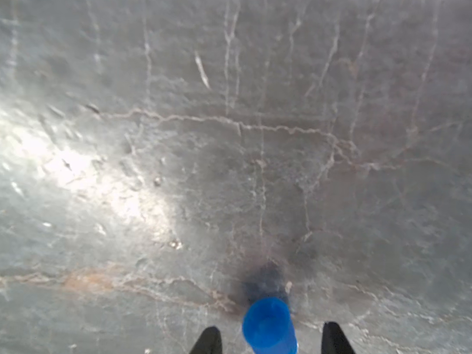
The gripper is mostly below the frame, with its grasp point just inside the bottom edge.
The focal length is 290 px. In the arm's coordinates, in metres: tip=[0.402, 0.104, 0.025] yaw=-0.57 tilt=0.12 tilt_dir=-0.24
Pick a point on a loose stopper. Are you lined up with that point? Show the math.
Loose stopper: at (269, 340)
Where the gripper would land: (269, 349)
Gap right in the picture ≈ 0.000 m
Gap up in the picture ≈ 0.004 m
Picture right, in the arm's axes = (cos(yaw), sin(yaw)) = (cos(-0.57), sin(-0.57)) = (0.842, -0.540)
Picture up, in the arm's axes = (-sin(yaw), cos(yaw)) = (0.540, 0.842)
Move = gap right · picture right + gap up · picture up = 0.000 · (0.842, -0.540) + 0.004 · (0.540, 0.842) = (0.002, 0.003) m
New position = tip + move = (0.402, 0.104) + (0.002, 0.003) = (0.404, 0.107) m
Distance to move = √(0.002² + 0.003²) = 0.004 m
Lined up (within 0.02 m)? 0.004 < 0.02, so yes
